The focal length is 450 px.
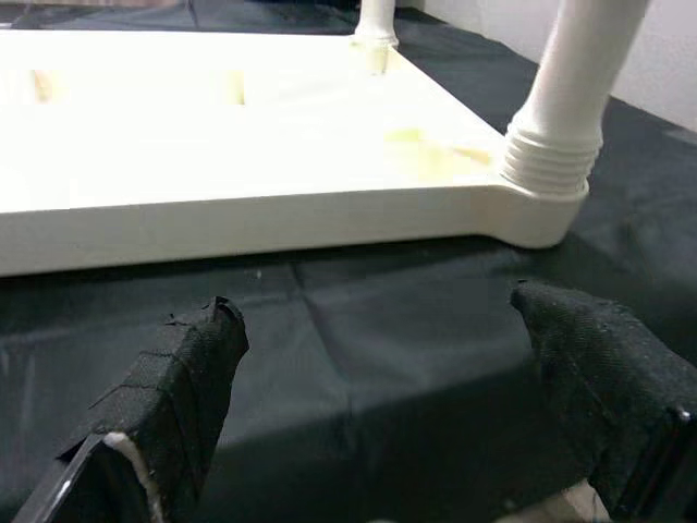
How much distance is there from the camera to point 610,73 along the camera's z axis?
0.226m

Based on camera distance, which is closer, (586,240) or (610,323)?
(610,323)

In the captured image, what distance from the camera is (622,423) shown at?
0.067m

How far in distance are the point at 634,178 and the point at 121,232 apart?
37.7 cm

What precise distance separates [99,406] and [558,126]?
254mm

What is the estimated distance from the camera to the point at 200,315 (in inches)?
3.46

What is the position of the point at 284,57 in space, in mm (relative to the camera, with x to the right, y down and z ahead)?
(-69, -211, 455)

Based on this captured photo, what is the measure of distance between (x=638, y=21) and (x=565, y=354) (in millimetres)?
209

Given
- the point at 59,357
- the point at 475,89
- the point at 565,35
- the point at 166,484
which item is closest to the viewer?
the point at 166,484

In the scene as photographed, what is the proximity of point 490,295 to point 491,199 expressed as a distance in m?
0.063

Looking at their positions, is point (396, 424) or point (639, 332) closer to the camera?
point (639, 332)

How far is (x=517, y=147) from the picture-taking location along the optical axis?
25.8 centimetres

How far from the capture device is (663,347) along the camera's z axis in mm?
69

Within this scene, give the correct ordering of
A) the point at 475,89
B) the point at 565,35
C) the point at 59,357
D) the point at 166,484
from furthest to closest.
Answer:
1. the point at 475,89
2. the point at 565,35
3. the point at 59,357
4. the point at 166,484

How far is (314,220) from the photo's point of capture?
0.780 feet

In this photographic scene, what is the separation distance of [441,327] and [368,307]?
0.115ft

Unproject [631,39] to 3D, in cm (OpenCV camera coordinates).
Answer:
(13.8, -11.0, 21.7)

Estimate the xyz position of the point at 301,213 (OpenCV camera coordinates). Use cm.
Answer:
(-2.7, -2.6, 23.4)

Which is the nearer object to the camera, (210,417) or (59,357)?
(210,417)

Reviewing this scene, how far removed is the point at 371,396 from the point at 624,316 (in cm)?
11.4

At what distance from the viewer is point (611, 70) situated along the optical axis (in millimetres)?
225

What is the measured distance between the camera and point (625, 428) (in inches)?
2.64

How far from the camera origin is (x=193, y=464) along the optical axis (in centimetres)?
7.5
